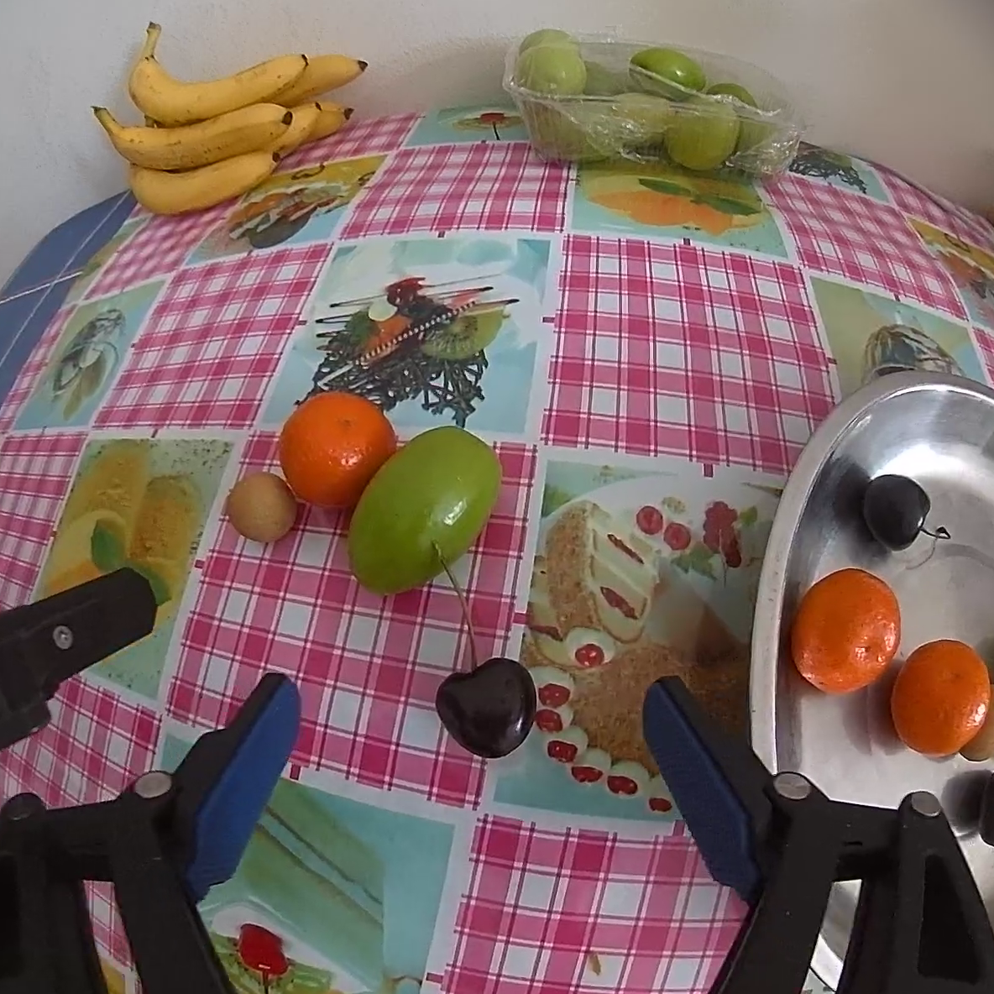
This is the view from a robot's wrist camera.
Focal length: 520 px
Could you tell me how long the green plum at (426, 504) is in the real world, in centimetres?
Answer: about 5.6 centimetres
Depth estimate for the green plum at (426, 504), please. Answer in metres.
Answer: about 0.144 metres
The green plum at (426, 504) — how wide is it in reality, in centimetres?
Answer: about 3.5 centimetres
